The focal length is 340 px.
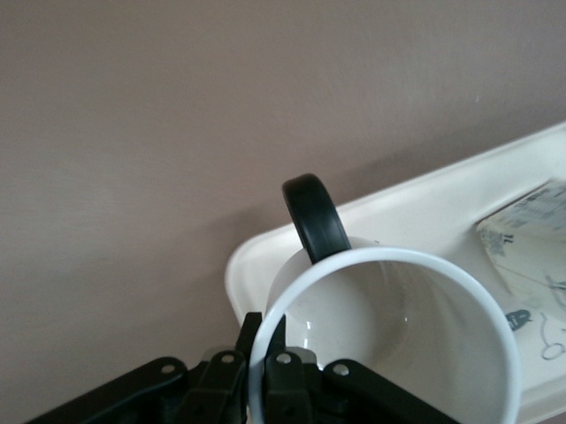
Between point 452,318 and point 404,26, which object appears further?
point 404,26

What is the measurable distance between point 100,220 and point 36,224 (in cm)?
4.5

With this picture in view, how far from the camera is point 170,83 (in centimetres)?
24.1

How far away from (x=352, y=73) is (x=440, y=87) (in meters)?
0.07

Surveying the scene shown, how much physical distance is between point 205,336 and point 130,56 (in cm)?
21.0

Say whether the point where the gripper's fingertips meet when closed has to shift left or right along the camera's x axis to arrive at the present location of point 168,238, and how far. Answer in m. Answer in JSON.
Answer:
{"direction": "left", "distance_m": 0.076}

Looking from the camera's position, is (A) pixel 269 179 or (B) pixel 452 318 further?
(A) pixel 269 179

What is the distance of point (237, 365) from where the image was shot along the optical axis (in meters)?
0.11

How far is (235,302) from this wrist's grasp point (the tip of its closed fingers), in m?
0.09

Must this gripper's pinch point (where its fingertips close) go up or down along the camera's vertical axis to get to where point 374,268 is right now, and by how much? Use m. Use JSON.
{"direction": "up", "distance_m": 0.030}

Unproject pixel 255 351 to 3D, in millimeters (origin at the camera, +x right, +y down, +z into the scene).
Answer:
(-11, 48, 122)

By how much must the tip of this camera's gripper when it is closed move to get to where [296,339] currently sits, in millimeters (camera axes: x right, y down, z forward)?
(17, 13, 43)

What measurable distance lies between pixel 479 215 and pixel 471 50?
0.410 ft

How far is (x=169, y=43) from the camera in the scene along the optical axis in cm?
23.8

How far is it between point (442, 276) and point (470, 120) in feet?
0.60

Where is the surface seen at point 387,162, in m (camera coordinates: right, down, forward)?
(0.077, -0.040, 0.258)

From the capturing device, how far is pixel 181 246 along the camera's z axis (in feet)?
0.83

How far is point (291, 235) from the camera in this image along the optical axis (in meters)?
0.26

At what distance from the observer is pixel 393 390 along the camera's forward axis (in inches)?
3.95

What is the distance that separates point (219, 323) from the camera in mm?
262

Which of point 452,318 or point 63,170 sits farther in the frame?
point 63,170

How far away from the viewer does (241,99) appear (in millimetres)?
246

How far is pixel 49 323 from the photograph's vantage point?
0.828ft

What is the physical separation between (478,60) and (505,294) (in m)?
0.18

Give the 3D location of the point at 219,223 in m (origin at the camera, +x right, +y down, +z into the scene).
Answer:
(-0.049, 0.006, 0.254)
